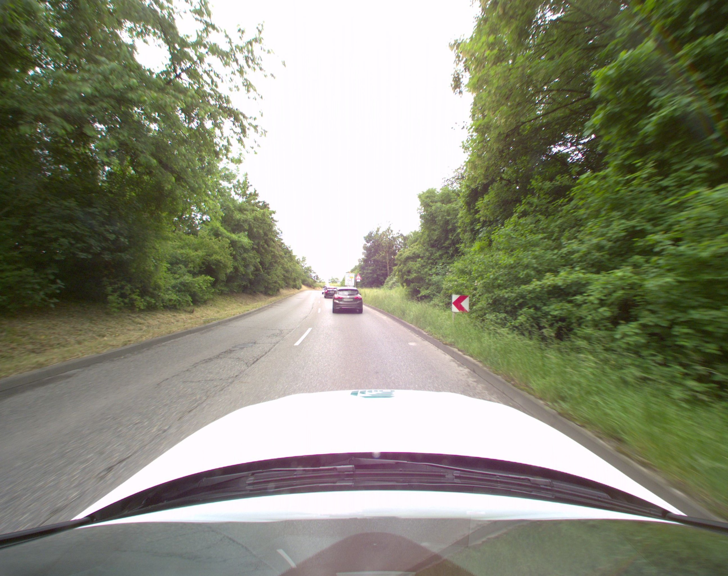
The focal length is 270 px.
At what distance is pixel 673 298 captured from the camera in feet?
10.5

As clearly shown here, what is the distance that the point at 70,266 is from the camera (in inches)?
316

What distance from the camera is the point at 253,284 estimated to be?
2413cm

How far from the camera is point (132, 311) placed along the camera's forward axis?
949 centimetres

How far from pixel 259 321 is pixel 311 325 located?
8.42 feet

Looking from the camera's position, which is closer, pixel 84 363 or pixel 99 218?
pixel 84 363

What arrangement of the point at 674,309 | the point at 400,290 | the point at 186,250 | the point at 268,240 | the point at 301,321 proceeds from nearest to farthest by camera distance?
the point at 674,309 → the point at 301,321 → the point at 186,250 → the point at 268,240 → the point at 400,290

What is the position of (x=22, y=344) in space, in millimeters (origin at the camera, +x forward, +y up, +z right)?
(5776, -1215, -7353)

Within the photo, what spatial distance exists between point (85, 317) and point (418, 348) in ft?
30.8

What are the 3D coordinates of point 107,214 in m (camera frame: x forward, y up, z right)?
(6.73, 1.75, -6.46)

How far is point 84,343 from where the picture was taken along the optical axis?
264 inches

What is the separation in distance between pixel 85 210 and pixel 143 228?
1.45 m

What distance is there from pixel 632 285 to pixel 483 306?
3062 millimetres

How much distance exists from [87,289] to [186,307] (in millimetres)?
4161

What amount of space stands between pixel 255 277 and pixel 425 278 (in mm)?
15556

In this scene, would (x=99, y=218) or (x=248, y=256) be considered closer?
(x=99, y=218)

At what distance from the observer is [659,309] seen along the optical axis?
3143 mm

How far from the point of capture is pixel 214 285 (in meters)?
17.0

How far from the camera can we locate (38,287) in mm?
6370

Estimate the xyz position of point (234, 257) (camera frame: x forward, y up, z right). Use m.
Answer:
(18.15, 1.89, -8.96)

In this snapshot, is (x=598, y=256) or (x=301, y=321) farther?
(x=301, y=321)

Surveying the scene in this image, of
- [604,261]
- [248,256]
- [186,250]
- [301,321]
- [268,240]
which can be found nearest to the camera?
[604,261]

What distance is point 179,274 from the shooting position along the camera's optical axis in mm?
12589
